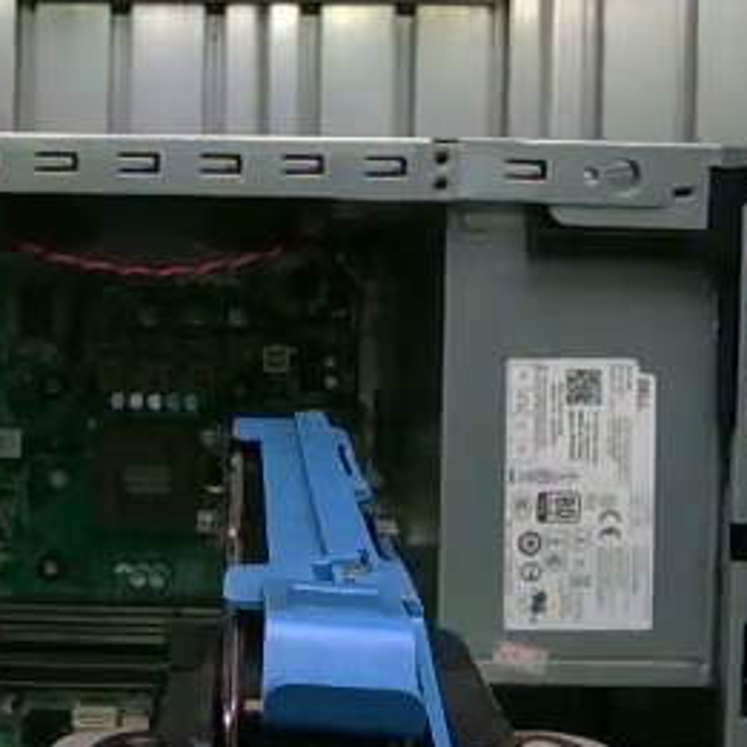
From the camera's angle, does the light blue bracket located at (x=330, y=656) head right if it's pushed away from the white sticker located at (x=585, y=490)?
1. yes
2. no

2

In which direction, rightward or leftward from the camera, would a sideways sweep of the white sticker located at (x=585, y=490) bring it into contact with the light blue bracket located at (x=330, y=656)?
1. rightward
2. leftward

2

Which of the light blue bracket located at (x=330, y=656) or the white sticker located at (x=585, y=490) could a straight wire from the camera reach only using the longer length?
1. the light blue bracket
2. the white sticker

2

